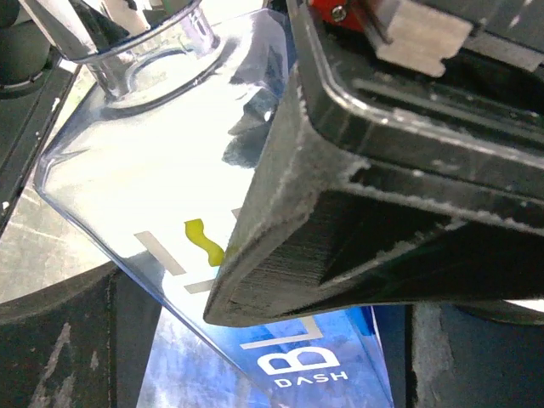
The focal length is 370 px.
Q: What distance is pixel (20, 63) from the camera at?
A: 205 mm
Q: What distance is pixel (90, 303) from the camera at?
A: 86 mm
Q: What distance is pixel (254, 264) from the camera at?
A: 71 mm
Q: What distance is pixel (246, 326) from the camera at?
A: 112 mm
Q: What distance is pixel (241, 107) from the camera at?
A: 71 mm
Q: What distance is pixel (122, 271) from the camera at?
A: 106 mm
